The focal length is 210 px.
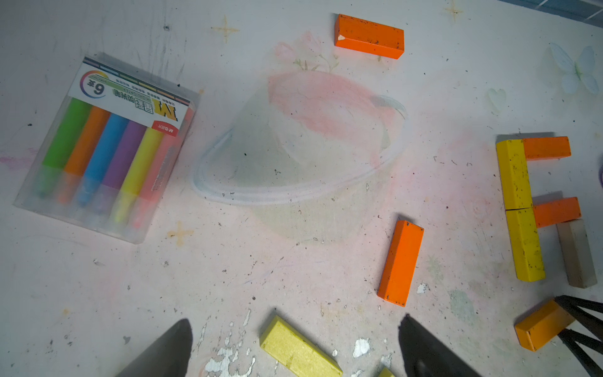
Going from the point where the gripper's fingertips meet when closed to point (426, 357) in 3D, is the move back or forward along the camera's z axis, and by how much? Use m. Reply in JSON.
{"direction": "back", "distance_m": 0.023}

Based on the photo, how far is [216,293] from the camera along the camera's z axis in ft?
0.710

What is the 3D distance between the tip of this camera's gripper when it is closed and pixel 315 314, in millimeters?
155

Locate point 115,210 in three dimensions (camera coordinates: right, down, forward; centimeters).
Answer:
(-16.6, 1.0, 19.5)

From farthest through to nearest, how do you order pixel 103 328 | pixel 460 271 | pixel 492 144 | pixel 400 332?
pixel 492 144
pixel 460 271
pixel 103 328
pixel 400 332

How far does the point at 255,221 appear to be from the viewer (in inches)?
9.04

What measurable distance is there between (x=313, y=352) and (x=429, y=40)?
1.308 feet

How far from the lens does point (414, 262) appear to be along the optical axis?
0.803 ft

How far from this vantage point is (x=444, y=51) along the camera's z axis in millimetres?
298

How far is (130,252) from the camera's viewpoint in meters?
0.206

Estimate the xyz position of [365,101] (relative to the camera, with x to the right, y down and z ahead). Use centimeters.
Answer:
(8.8, -11.6, 26.7)

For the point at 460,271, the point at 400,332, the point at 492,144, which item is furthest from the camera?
the point at 492,144

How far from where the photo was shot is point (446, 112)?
289 millimetres

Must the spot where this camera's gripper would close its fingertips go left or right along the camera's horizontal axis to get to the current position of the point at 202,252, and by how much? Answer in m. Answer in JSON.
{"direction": "left", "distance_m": 0.095}

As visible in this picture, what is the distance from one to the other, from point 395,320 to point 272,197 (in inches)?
7.80

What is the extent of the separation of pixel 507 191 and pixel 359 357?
0.286 meters

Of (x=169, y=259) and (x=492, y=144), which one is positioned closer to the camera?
(x=169, y=259)

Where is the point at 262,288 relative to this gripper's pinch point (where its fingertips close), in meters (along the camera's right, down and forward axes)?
(-0.036, 0.039, 0.130)

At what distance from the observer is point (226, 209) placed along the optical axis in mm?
225

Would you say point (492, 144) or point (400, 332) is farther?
point (492, 144)

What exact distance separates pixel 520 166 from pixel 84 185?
508 mm

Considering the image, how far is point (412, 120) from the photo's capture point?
0.912 ft

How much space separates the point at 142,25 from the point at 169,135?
0.411 feet

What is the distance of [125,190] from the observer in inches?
7.77

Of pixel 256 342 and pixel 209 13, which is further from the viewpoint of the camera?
pixel 209 13

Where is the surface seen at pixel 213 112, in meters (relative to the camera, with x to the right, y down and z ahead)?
(-0.090, -0.088, 0.231)

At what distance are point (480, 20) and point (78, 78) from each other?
0.511 meters
